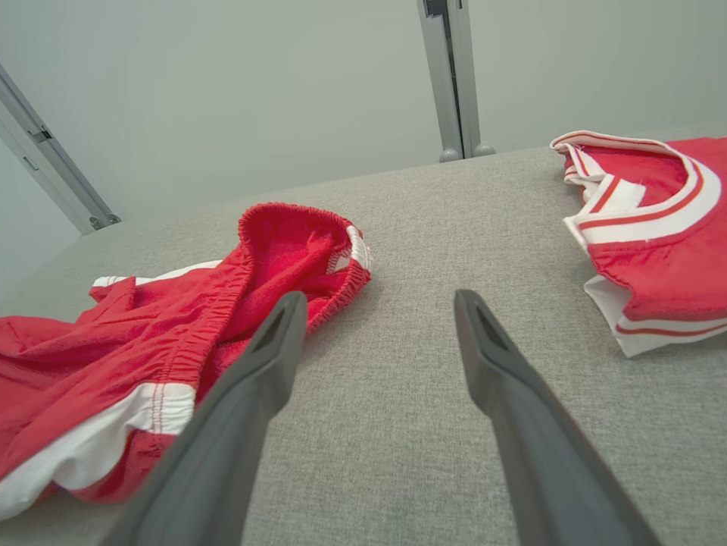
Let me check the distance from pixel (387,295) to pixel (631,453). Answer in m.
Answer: Approximately 0.152 m.
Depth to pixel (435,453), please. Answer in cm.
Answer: Approximately 17.0 cm.
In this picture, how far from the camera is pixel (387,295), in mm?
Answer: Approximately 253 mm.
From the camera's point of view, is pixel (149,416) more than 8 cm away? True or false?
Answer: True.
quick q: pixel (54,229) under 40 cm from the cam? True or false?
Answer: False.
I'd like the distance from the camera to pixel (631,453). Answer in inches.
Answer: Approximately 5.8 in.
